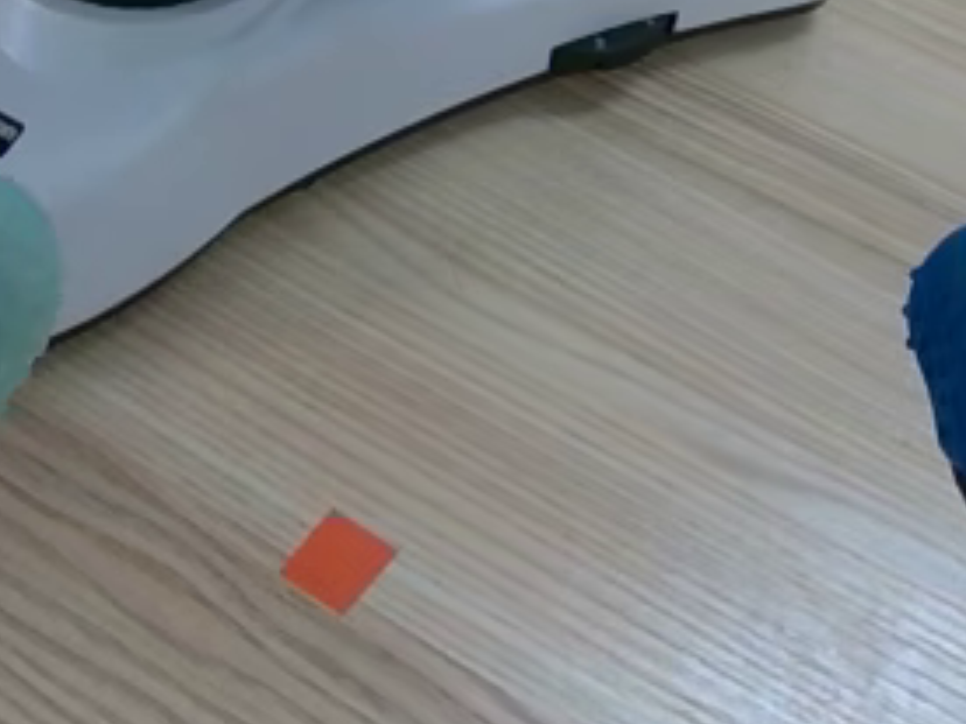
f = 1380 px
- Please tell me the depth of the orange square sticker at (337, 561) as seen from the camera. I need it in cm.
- about 31.4 centimeters
